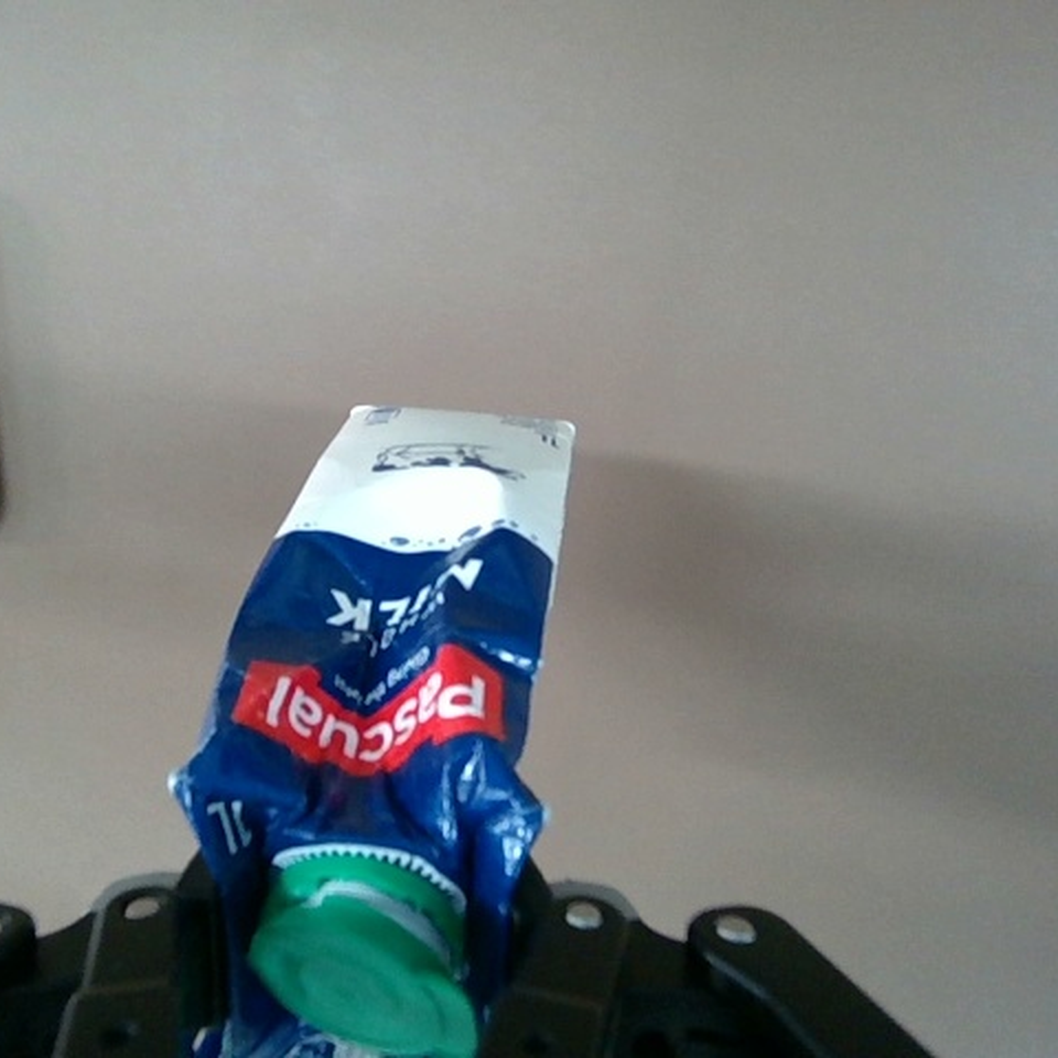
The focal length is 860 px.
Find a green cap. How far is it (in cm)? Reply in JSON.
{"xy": [355, 946], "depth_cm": 11.3}
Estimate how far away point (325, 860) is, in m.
0.121
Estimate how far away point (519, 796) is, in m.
0.126
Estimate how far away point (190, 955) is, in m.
0.111
